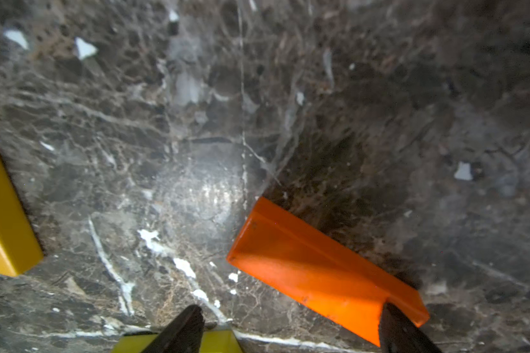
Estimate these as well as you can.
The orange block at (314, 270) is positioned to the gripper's right.
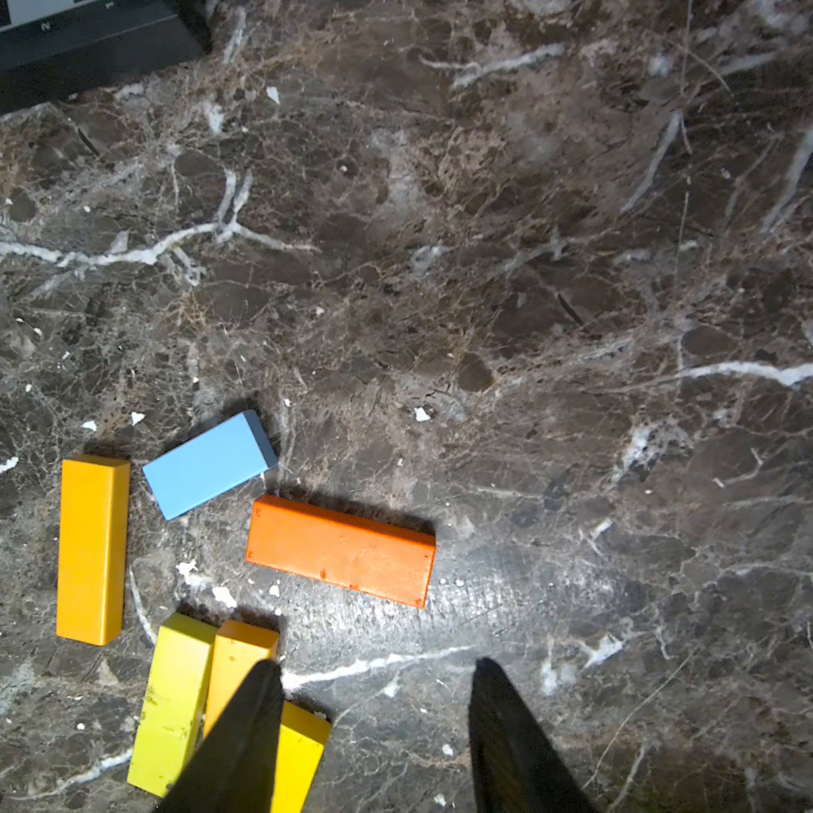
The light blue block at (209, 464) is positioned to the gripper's left.
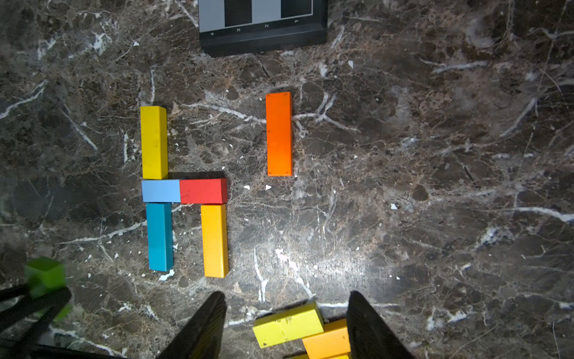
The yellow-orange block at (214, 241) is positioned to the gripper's left.
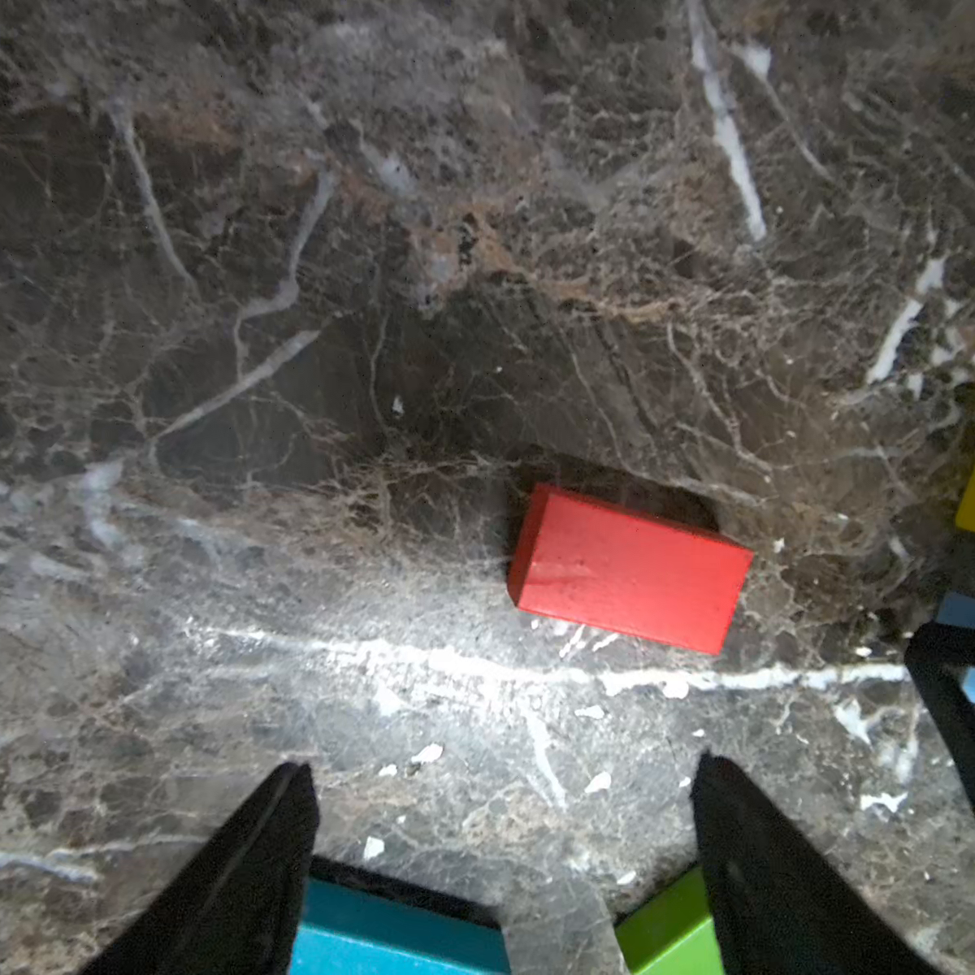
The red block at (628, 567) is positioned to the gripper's right.
